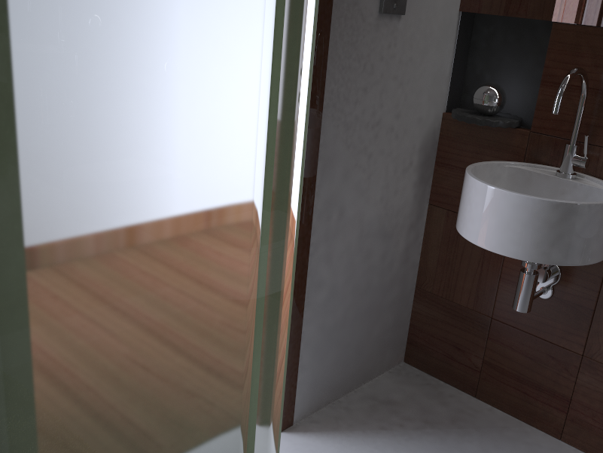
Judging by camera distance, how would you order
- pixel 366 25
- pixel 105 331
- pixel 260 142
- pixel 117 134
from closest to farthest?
pixel 117 134, pixel 105 331, pixel 260 142, pixel 366 25

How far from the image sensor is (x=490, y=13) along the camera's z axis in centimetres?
204

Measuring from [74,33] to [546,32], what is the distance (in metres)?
1.90

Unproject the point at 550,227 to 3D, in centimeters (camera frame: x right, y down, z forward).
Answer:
(62, 0, 163)

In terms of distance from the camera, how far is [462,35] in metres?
2.17

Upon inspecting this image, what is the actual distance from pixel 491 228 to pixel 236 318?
1204 millimetres

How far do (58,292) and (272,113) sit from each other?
24cm

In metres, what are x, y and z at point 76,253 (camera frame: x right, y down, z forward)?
(-0.16, 0.02, 0.49)

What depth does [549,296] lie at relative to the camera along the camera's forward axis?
2057mm

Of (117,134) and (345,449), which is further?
(345,449)

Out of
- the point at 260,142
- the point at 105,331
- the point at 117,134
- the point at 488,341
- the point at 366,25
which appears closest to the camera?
the point at 117,134

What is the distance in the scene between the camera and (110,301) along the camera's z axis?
1.73ft

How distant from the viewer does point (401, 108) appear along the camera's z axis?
2.04 metres

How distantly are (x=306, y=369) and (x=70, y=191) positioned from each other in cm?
167

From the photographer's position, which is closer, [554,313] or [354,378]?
[554,313]

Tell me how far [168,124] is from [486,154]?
1763 mm

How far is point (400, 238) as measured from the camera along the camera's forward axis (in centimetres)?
226

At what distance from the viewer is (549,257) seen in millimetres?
1657

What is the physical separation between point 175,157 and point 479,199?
52.2 inches

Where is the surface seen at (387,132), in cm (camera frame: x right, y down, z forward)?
(26, -28, 202)

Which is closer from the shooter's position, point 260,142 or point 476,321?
point 260,142

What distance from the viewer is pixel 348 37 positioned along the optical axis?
5.81 feet

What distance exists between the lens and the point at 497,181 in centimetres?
199
